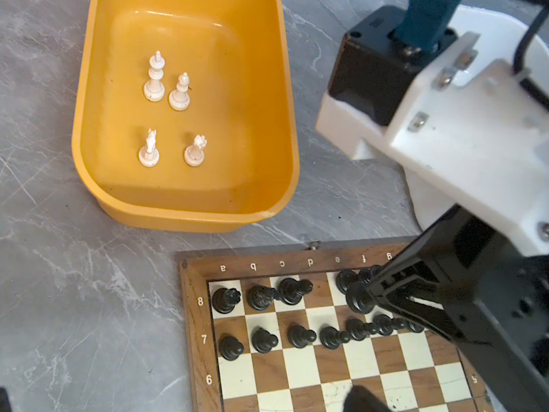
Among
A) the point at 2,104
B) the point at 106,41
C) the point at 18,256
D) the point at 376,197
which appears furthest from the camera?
the point at 376,197

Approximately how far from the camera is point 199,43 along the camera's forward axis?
1.158 ft

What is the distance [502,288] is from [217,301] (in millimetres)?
172

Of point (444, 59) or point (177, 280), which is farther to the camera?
point (177, 280)

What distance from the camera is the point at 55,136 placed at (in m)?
0.261

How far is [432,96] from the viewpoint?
5.79 inches

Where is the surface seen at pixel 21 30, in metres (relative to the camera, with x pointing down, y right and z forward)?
(-0.158, -0.237, 0.278)

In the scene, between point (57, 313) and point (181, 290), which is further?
point (181, 290)

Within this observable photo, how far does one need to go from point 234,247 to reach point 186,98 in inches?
5.34

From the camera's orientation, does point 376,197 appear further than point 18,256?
Yes

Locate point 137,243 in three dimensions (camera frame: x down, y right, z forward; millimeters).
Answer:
(29, -112, 262)

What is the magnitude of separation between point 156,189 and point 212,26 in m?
0.188

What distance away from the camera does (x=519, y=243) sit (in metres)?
0.135

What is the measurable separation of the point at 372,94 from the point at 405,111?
14 mm

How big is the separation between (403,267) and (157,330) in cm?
17.0

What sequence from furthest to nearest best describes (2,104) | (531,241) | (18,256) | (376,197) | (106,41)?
(376,197) → (106,41) → (2,104) → (18,256) → (531,241)

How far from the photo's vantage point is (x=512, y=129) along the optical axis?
143mm

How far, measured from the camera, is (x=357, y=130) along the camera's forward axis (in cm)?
15.9

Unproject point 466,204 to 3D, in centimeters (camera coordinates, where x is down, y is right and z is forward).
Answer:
(0.0, 6.3, 14.2)

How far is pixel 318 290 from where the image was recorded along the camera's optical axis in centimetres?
30.0

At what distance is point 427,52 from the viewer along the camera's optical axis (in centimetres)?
14.2

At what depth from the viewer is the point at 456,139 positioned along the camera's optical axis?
0.151 meters

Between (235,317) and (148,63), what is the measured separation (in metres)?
0.236
